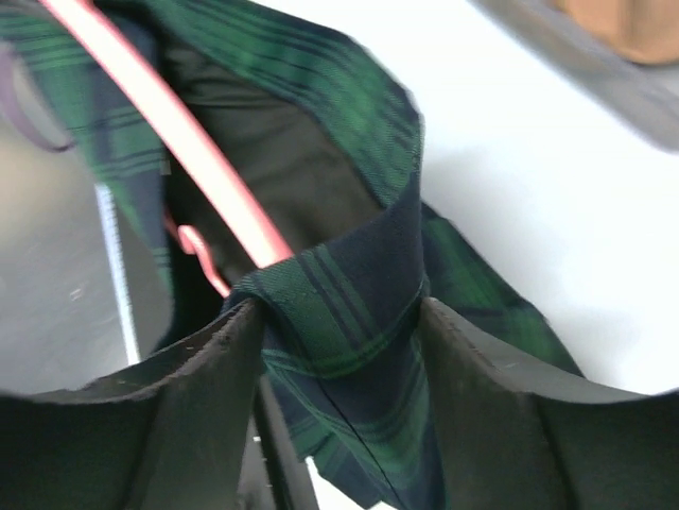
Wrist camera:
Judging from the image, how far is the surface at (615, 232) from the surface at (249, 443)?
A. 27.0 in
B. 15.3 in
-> B.
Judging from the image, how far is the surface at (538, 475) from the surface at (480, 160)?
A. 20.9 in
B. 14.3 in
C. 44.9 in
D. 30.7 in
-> B.
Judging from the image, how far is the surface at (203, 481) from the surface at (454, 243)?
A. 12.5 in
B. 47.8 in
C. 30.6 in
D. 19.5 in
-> A.
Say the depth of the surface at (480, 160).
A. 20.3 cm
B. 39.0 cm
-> B.
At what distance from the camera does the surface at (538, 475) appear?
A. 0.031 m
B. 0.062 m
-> B.
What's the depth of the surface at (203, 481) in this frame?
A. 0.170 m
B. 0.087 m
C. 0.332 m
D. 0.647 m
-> B.
